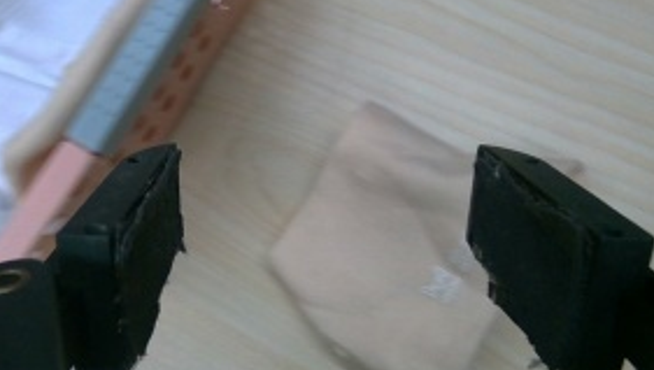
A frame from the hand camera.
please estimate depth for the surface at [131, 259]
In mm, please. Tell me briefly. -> The depth of the surface at [131, 259] is 71 millimeters.
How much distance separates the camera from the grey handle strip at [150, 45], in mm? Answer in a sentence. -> Along the camera's viewing axis, the grey handle strip at [150, 45] is 146 millimeters out.
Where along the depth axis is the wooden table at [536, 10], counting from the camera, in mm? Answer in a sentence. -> By my estimate, the wooden table at [536, 10] is 236 millimeters from the camera.
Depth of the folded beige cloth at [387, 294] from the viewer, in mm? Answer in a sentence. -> The picture puts the folded beige cloth at [387, 294] at a depth of 216 millimeters.
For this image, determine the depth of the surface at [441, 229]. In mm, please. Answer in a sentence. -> The surface at [441, 229] appears at a camera distance of 220 millimeters.
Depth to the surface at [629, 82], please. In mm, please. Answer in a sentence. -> From the lens, the surface at [629, 82] is about 230 millimeters away.
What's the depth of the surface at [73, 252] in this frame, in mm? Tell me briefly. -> The surface at [73, 252] sits 65 millimeters from the camera.
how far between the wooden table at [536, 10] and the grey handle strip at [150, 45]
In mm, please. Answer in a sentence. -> The direct distance between the wooden table at [536, 10] and the grey handle strip at [150, 45] works out to 178 millimeters.
